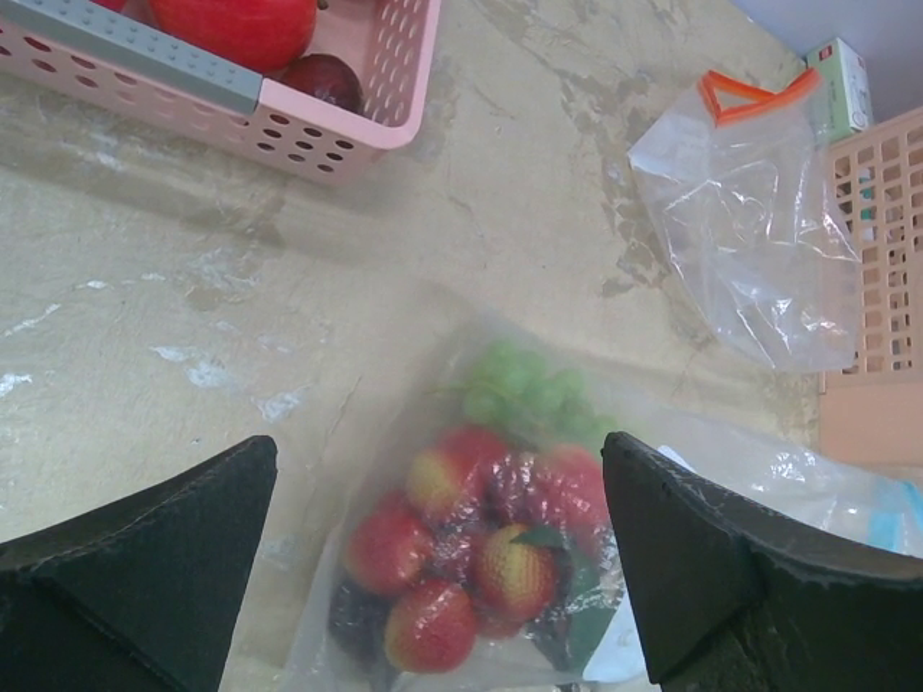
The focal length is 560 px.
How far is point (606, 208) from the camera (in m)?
0.412
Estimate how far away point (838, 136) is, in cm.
55.6
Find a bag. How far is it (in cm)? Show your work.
Location: (731, 179)
Edges: (714, 72), (778, 368)
Span in the image = sqrt((778 - 714)^2 + (368 - 72)^2) = 303 px
Actual span ≈ 21.7 cm
Distance = focal length * actual span / span in the image = 560 * 21.7 / 303 = 40.1 cm
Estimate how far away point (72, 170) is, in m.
0.246
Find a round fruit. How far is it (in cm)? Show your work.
Location: (430, 630)
Edges: (385, 626), (476, 626)
Span in the image = 476 - 385 = 91 px
Actual span ≈ 3.6 cm
Distance = focal length * actual span / span in the image = 560 * 3.6 / 91 = 22.2 cm
